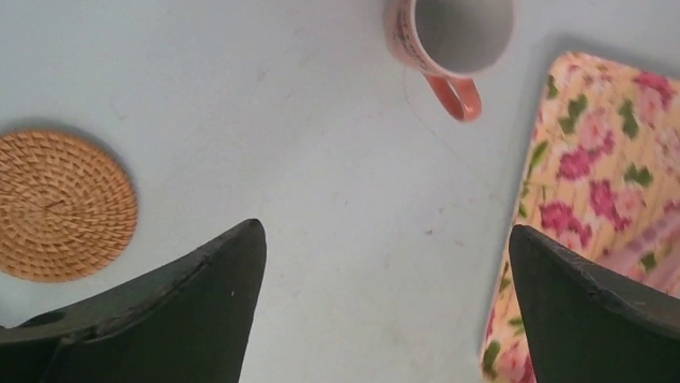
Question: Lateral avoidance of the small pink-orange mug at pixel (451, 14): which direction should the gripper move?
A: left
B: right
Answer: A

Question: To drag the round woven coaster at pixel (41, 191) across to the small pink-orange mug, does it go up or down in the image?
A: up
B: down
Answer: A

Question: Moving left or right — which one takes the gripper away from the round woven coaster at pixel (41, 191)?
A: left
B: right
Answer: B

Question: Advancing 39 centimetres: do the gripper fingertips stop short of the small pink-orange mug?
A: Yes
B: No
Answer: B

